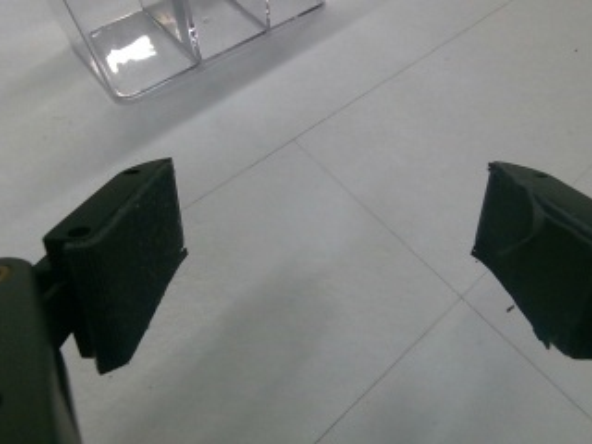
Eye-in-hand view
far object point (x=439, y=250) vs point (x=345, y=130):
Point (x=345, y=130).
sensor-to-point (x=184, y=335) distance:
5in.
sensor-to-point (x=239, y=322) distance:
5in.
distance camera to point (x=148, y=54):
8in.
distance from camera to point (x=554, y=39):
8in.
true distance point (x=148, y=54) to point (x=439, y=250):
7in.
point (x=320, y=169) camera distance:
7in.
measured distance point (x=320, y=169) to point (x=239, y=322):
3in.
